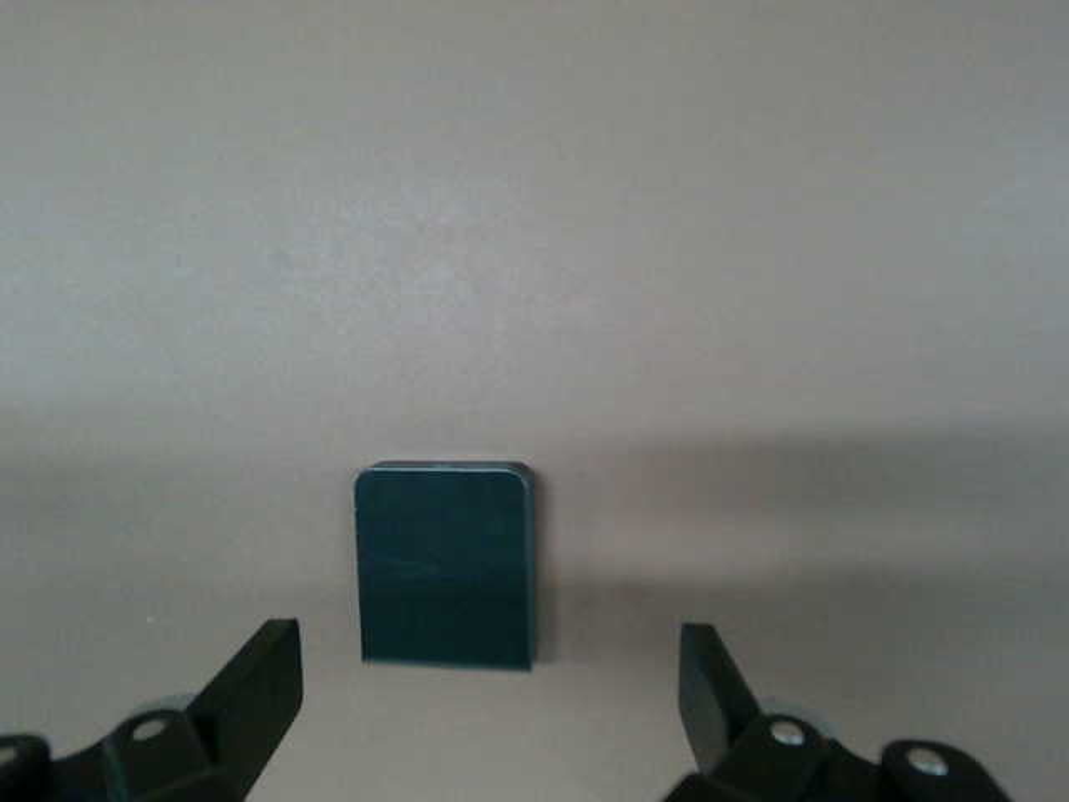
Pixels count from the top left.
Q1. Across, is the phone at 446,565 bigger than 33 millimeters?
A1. yes

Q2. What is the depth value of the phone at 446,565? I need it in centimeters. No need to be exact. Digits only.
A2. 26

